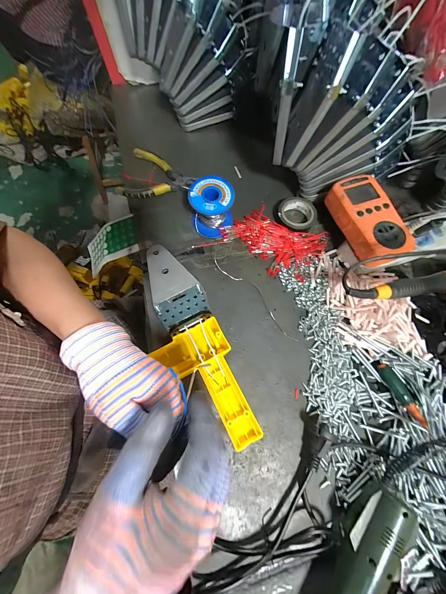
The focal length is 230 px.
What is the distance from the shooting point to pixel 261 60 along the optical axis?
1.102 feet

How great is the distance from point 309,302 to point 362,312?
7.0 centimetres

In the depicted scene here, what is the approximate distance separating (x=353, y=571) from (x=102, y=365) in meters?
0.307

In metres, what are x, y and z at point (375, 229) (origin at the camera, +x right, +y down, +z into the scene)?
(0.198, -0.088, 0.293)

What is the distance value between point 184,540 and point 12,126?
6.459 ft

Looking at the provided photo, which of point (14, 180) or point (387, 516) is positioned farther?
point (14, 180)

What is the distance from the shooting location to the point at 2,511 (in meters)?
0.160

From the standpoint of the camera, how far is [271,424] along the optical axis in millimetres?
279

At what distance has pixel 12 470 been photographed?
0.561ft

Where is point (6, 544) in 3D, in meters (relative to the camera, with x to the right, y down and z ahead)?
(-0.158, 0.180, 0.164)

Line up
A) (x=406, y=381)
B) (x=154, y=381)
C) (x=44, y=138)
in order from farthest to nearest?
(x=44, y=138), (x=406, y=381), (x=154, y=381)

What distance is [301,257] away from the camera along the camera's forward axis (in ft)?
1.130

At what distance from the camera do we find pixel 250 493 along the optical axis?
260mm

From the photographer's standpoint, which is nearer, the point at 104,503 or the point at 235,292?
the point at 104,503

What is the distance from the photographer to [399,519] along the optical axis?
21.9 cm

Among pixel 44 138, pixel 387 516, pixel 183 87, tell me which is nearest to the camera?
pixel 387 516

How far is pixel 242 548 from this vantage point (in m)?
0.242

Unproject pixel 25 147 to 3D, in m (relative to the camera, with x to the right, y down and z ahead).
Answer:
(-1.147, -0.869, 1.308)

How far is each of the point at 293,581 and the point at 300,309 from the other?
0.300m

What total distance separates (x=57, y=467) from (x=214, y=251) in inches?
12.66

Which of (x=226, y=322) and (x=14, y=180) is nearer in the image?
(x=226, y=322)

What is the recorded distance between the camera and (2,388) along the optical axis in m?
0.179

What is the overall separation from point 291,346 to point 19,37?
3.812 ft
